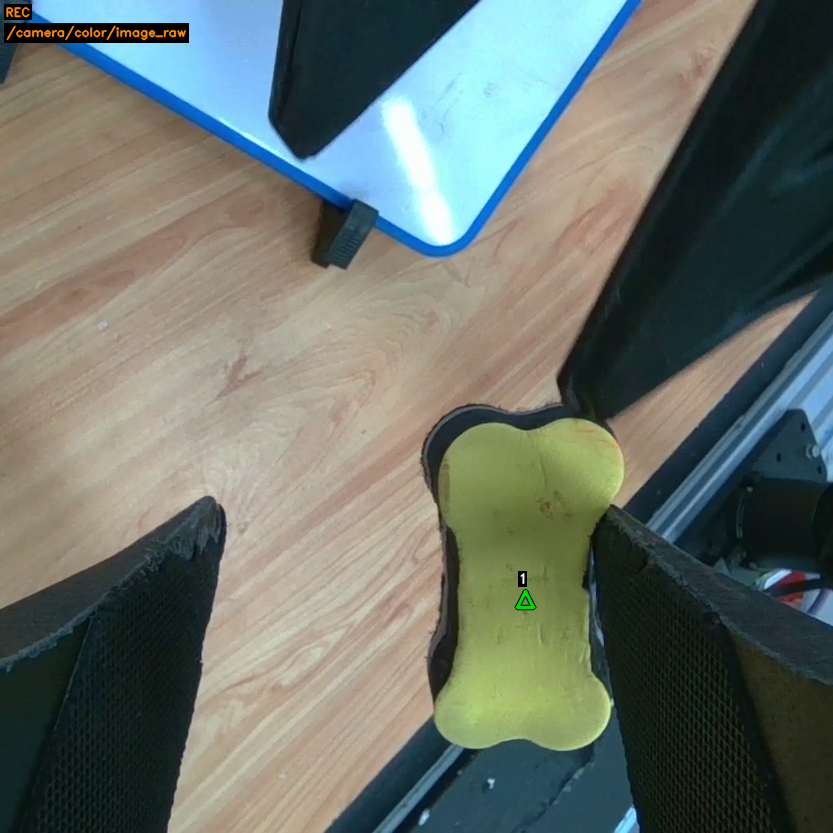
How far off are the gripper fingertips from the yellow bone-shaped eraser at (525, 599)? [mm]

28 mm.

